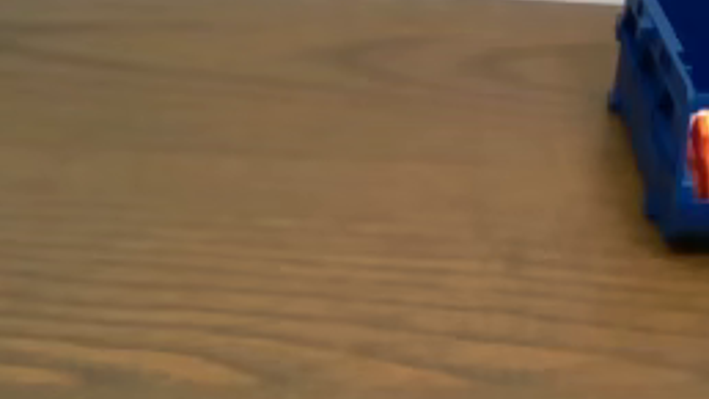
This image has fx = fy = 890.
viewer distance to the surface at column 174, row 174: 43.1cm
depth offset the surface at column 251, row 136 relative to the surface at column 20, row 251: 6.9cm
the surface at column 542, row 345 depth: 33.7cm
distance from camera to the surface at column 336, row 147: 44.7cm
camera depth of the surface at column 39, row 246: 39.0cm
